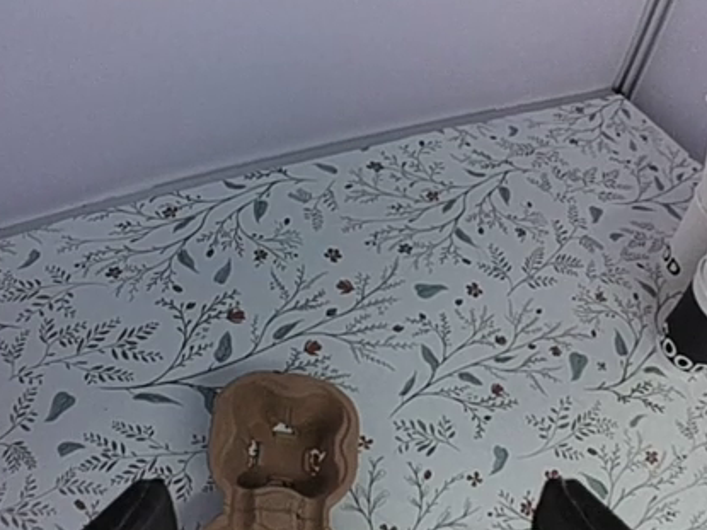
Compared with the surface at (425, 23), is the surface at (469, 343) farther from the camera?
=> no
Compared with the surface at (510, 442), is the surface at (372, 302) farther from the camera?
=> yes
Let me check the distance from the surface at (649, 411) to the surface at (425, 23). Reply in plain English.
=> Straight-line distance, the surface at (649, 411) to the surface at (425, 23): 48.2 cm.
